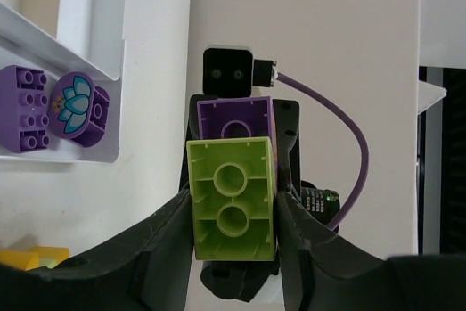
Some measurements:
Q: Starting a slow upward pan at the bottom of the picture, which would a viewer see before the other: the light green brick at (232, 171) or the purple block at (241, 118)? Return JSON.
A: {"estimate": "the light green brick"}
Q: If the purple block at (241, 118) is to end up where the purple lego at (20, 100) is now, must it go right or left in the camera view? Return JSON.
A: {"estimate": "left"}
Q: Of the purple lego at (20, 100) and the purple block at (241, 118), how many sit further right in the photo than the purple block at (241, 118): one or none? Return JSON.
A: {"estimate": "none"}
